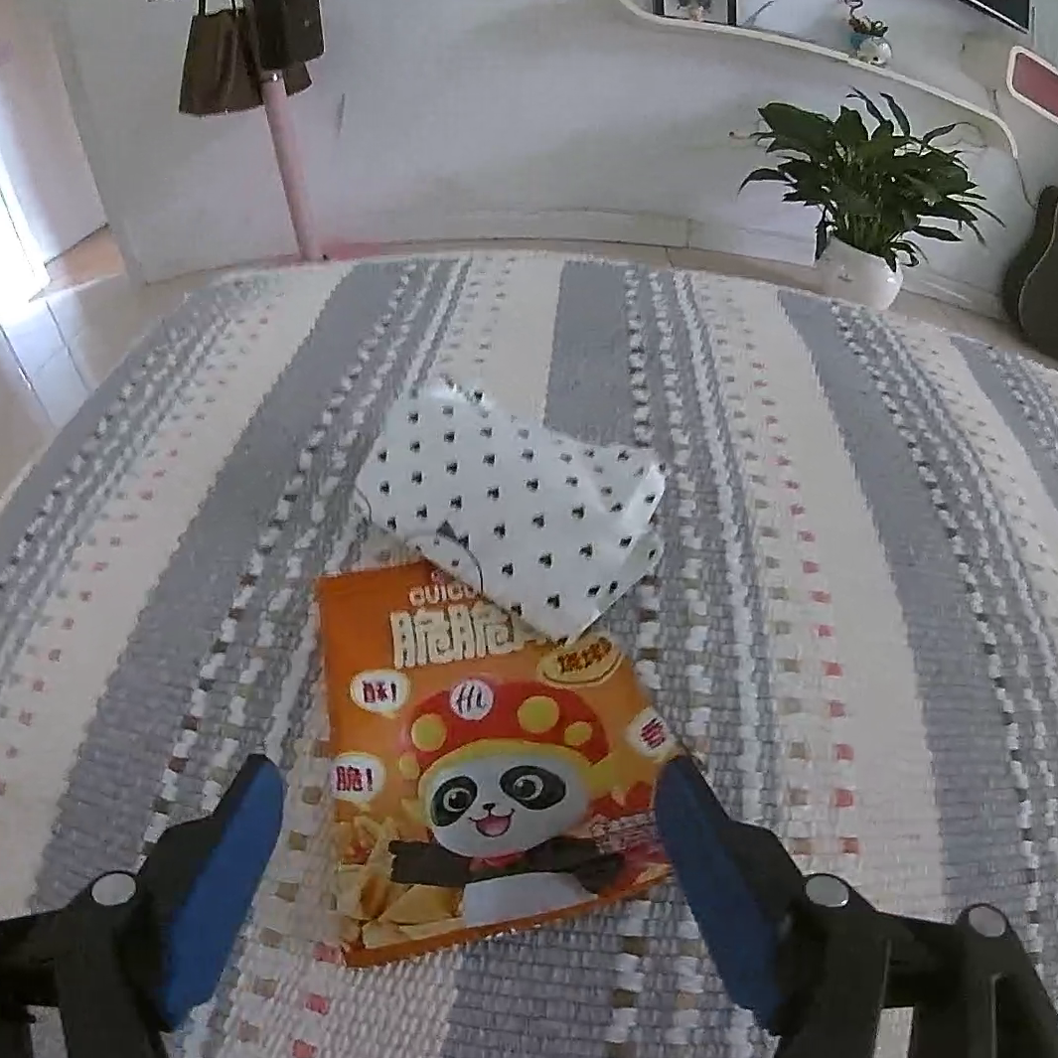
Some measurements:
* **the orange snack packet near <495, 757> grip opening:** 8.2 centimetres.
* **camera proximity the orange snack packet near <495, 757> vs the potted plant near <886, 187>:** The orange snack packet.
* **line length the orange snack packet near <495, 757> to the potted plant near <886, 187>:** 124.2 centimetres.
